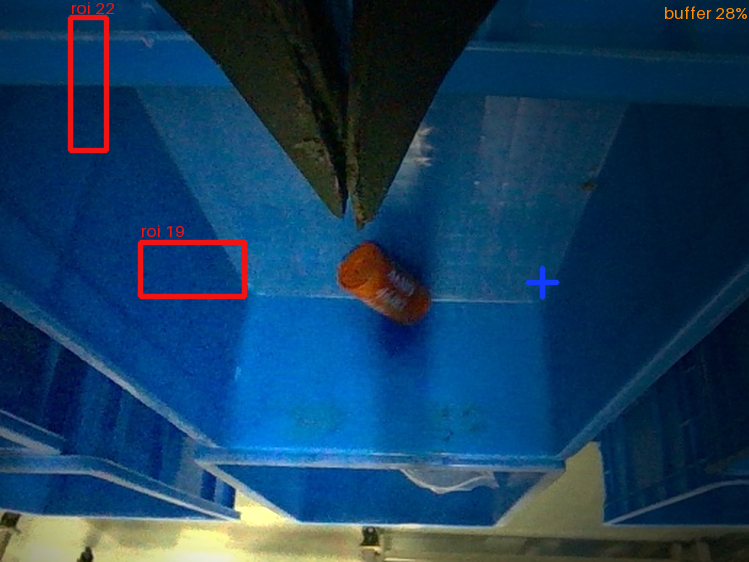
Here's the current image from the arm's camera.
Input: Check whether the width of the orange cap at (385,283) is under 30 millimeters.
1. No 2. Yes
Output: 1. No
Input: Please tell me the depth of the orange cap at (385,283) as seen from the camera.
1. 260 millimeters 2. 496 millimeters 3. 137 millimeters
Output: 2. 496 millimeters
